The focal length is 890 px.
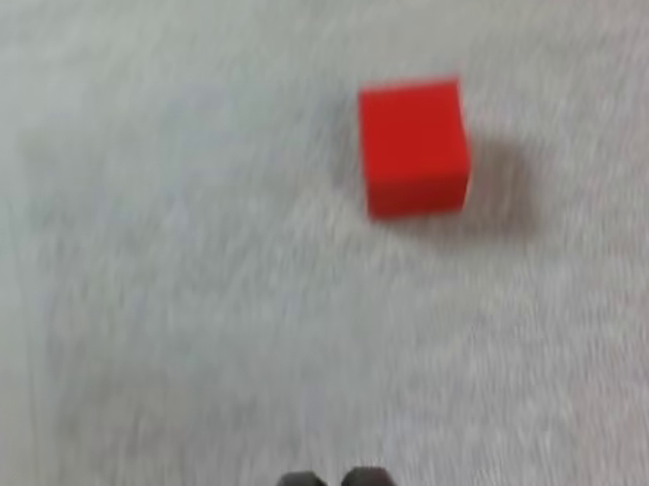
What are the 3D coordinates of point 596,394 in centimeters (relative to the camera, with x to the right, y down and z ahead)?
(10.1, 5.7, 33.6)

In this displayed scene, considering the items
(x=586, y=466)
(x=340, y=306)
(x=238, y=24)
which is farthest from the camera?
(x=238, y=24)

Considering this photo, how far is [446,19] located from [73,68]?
0.554 feet

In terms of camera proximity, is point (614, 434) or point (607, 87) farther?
point (607, 87)

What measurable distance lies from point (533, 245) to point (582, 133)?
53mm

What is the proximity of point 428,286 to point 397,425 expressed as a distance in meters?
0.057

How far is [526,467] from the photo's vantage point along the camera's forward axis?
330mm

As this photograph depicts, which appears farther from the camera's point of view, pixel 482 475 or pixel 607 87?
pixel 607 87

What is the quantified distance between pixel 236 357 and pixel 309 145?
97 millimetres

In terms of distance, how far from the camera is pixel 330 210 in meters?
0.372

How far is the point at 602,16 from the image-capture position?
1.275 feet

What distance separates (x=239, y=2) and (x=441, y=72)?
99 mm

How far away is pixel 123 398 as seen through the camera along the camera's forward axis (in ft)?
1.158

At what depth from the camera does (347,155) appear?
0.379 meters

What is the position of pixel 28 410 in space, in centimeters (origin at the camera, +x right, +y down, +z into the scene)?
(-11.9, 6.7, 35.5)

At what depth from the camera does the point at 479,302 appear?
1.156 feet

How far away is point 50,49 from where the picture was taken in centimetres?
41.3

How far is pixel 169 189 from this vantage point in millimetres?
382

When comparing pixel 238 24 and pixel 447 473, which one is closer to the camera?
pixel 447 473

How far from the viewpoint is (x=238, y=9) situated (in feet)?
1.343

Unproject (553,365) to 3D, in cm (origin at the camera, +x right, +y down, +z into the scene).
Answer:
(8.7, 4.7, 34.2)

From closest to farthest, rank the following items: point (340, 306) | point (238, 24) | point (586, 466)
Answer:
1. point (586, 466)
2. point (340, 306)
3. point (238, 24)

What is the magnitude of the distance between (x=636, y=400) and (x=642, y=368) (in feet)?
0.041
